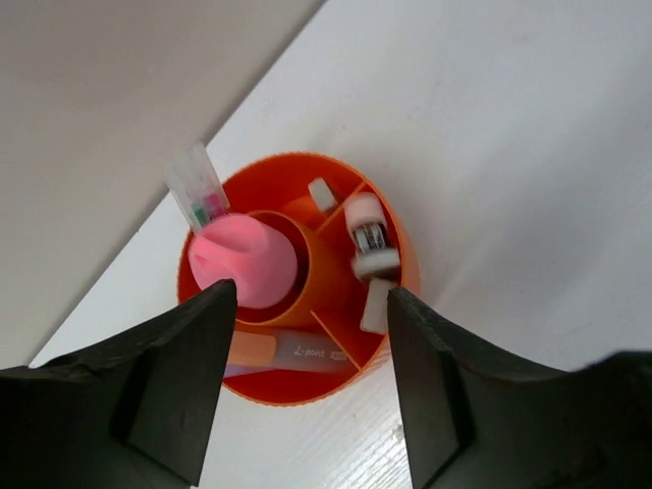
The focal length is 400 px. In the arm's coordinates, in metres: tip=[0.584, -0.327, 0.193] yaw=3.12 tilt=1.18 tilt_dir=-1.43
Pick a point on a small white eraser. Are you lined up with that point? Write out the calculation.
Small white eraser: pixel (374, 316)
Where the gripper would land if lowered straight down: (369, 315)
Offset right in the image ≈ 0.003 m
Offset up in the image ≈ 0.000 m
Image right, in the arm's axes = (cos(yaw), sin(yaw)) = (cos(3.12), sin(3.12)) = (-1.000, 0.022)
Image up, in the arm's axes = (-sin(yaw), cos(yaw)) = (-0.022, -1.000)
Move = offset right · image right + offset up · image up = 0.003 · (-1.000, 0.022) + 0.000 · (-0.022, -1.000) = (-0.003, 0.000) m
Target = tip + move = (0.584, -0.327) + (-0.003, 0.000) = (0.581, -0.327) m
Distance to move = √((-0.003)² + 0.000²) = 0.003 m
Lined up (within 0.02 m)? 0.003 < 0.02, so yes
